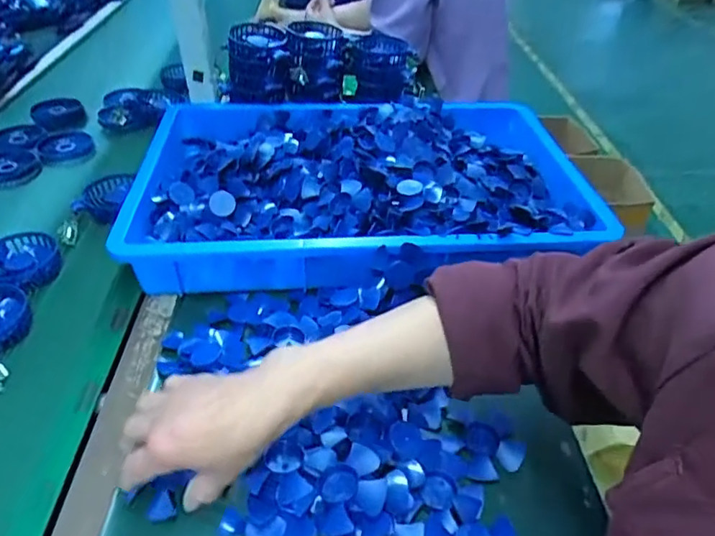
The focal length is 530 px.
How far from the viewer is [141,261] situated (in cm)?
56.5

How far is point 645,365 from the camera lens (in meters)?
0.31

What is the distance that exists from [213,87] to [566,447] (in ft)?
2.50

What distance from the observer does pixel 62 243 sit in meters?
0.70

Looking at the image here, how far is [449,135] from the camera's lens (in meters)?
0.84

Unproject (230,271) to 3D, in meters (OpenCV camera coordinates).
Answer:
(-0.141, 0.004, 0.594)

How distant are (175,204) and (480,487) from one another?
465 millimetres

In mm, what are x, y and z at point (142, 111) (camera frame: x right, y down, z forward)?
(-398, -290, 987)

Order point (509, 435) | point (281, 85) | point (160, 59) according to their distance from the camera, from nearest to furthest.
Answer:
1. point (509, 435)
2. point (281, 85)
3. point (160, 59)

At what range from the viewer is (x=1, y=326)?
56.1 cm

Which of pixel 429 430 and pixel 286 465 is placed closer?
pixel 286 465

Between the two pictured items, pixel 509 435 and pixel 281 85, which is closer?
pixel 509 435

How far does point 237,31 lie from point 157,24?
1.101 ft

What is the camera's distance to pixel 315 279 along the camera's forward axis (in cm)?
61.4

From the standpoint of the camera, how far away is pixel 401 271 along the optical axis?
588 mm

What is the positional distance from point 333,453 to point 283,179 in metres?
0.43

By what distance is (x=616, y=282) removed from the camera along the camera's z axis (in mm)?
318

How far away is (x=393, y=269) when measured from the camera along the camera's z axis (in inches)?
23.02

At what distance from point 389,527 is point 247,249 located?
31.1 cm

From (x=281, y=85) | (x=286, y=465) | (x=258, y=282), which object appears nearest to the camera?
(x=286, y=465)

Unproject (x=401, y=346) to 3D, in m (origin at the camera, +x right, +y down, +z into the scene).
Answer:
(0.033, 0.058, 0.393)

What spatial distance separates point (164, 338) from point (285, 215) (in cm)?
22.6
